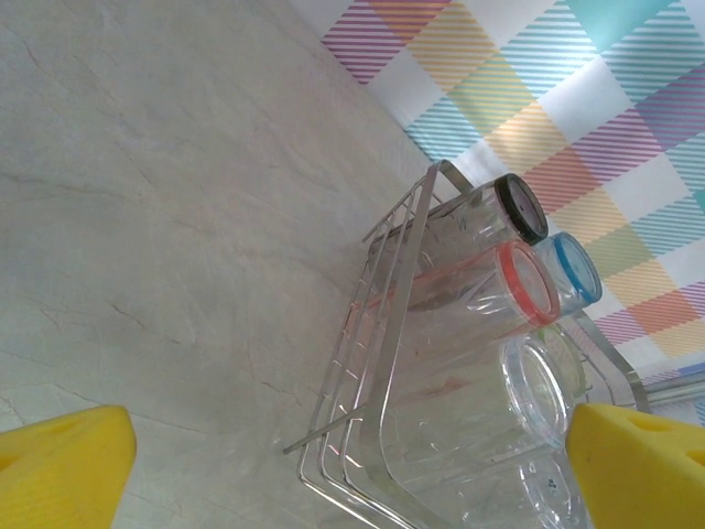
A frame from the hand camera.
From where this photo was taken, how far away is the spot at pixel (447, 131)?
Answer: About 25.6 inches
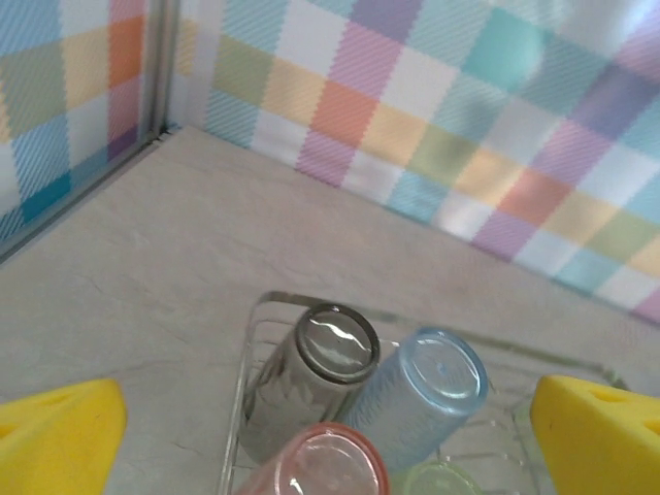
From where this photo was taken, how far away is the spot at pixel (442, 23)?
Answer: About 21.9 inches
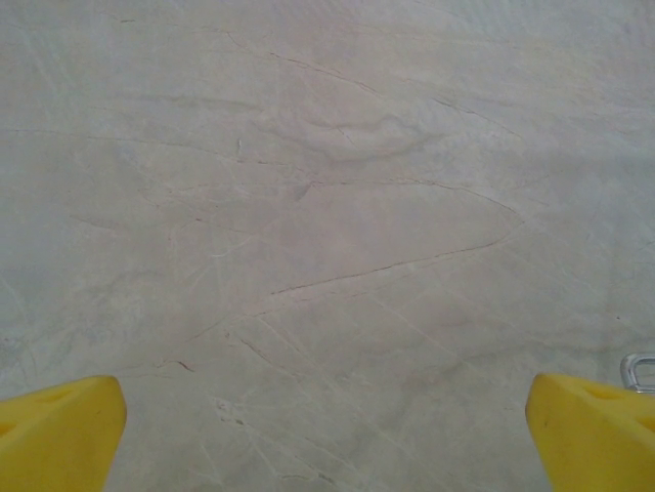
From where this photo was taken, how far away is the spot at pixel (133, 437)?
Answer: About 4.9 inches
